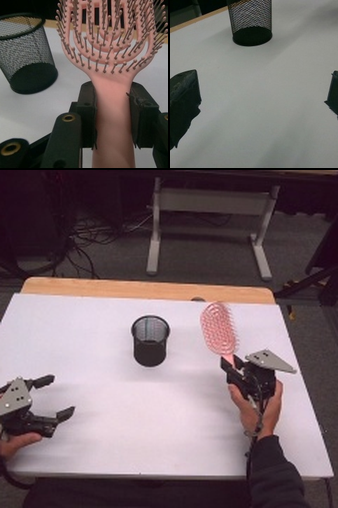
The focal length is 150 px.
Q1. Taking depth into account, what's the distance between the pink hairbrush near column 111, row 38 and the point at column 78, row 63? Use cm. Tell me briefly.
A1. About 2.4 cm, straight-line.

Q2. In this photo, does the pink hairbrush near column 111, row 38 lie less than 5 cm from the point the shot was taken from? Reply YES or NO.
A2. NO

Q3. Kindly provide the distance between the point at column 52, row 70 and the point at column 27, row 119. Use cm. Tell me briefly.
A3. Somewhere around 8.6 cm.

Q4. Which is closer to the camera if you compare the point at column 78, row 63 and the point at column 52, row 70? Reply in plain English.
A4. The point at column 78, row 63, by the look of it.

Q5. I want to know how far the point at column 106, row 79 is from the camera. Use cm. Tell me briefly.
A5. 9.1 cm, roughly.

Q6. Next, the distance between the point at column 28, row 104 and the point at column 84, row 49. Use cm. Tell me briefly.
A6. About 17.4 cm, straight-line.

